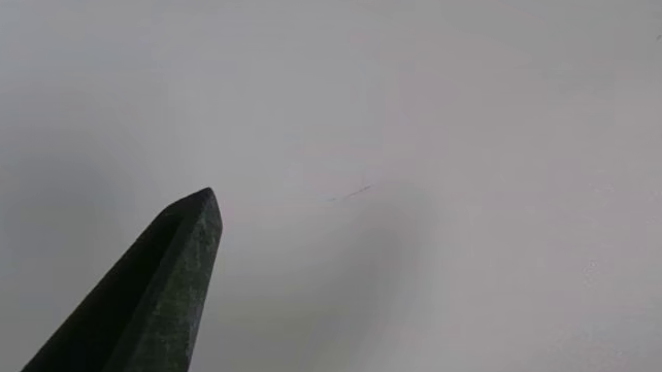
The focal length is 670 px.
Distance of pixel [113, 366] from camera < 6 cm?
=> No.
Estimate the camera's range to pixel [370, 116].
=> 25.6 cm.
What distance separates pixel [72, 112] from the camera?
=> 27.8 cm.
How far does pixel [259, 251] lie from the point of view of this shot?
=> 25.3 cm.
